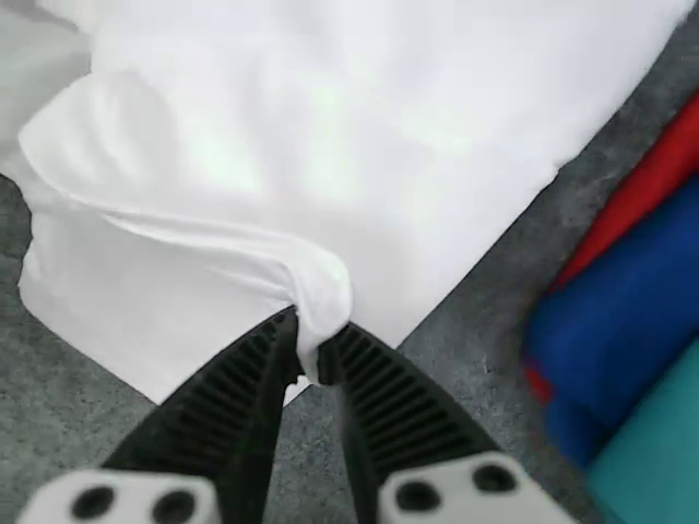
**Tell which is farther away: pixel [634, 149] or pixel [221, 408].**
Pixel [634, 149]

**So how far away from us is pixel [509, 238] in this picture?**
18.9 cm

**How far does the camera sit from pixel [695, 66]?**
17.3 cm

**Estimate how far from the lens pixel [56, 378] is.**
19.6 cm

**Compute the depth of pixel [524, 243] in camera coordinates.**
18.9 cm

**the depth at pixel [488, 344]?**
20.2 cm

**Between pixel [695, 66] and pixel [56, 378], how far is it?**
26.4 cm

